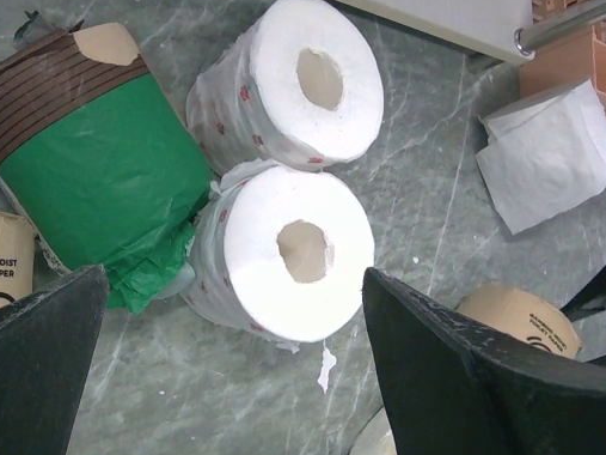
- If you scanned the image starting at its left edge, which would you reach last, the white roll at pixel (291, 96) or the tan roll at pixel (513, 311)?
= the tan roll
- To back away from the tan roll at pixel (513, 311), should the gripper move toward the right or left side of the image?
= left
